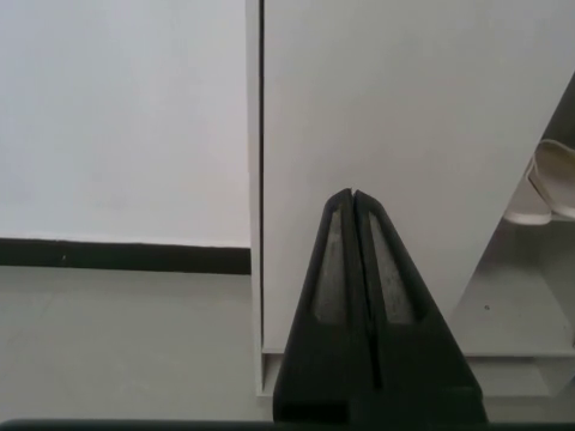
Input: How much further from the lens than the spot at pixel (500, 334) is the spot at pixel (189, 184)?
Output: 10.2 cm
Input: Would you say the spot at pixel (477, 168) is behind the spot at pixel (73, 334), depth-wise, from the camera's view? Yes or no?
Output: no
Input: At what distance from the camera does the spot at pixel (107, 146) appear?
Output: 59.1 cm
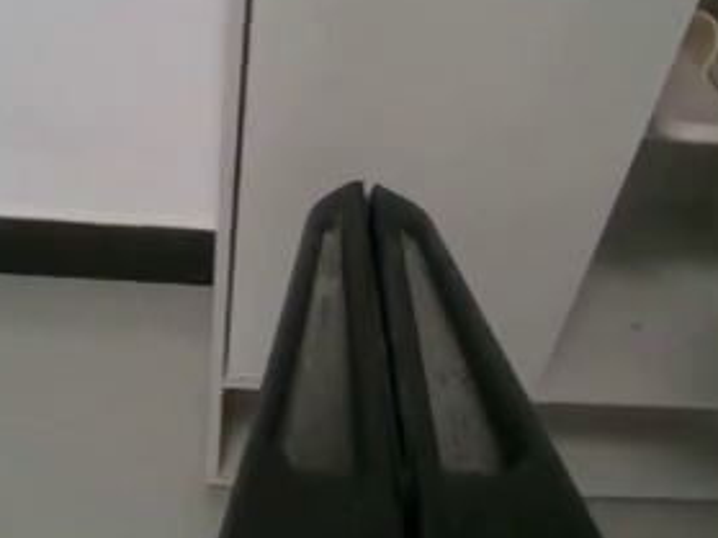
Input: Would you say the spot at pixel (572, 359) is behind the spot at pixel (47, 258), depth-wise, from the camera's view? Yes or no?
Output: no
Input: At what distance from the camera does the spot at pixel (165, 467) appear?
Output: 66.1 cm
